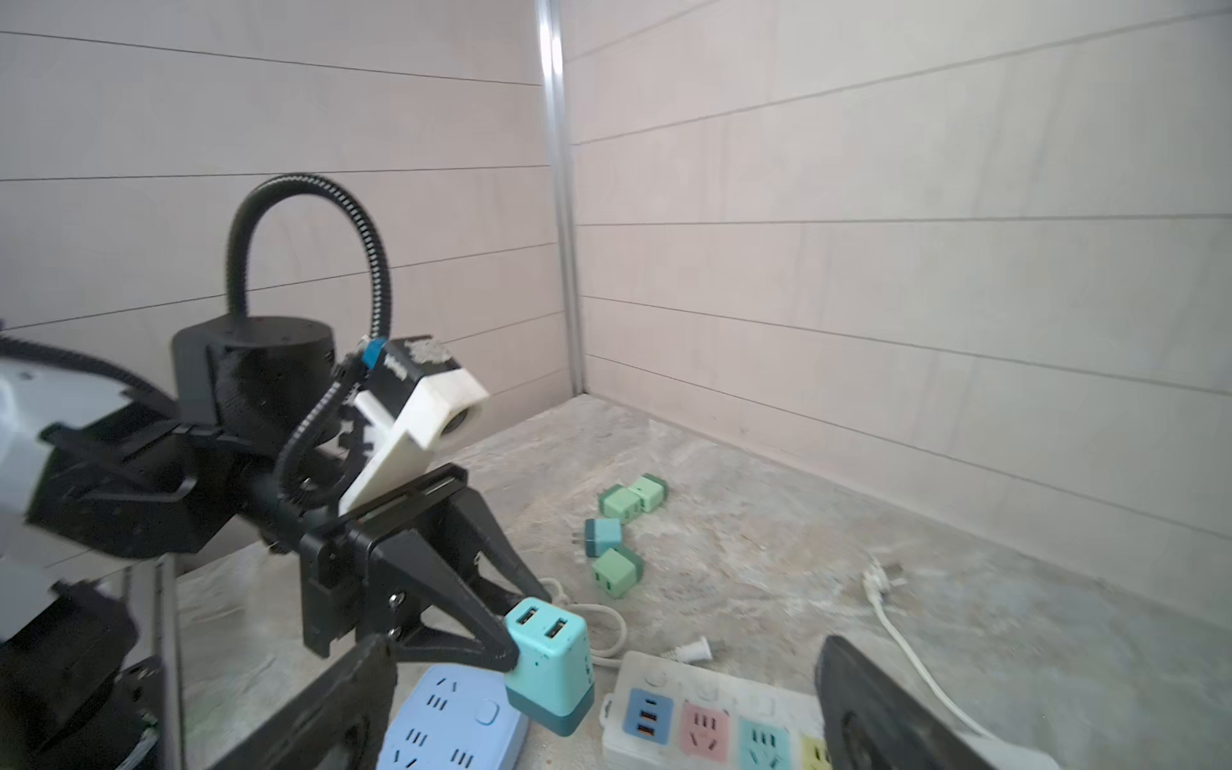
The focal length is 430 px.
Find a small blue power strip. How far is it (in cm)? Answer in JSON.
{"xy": [459, 726], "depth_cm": 33.4}
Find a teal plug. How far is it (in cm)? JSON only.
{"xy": [549, 683], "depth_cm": 18.9}
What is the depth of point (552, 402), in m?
1.00
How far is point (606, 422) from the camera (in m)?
0.85
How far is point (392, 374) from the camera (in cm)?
20.0
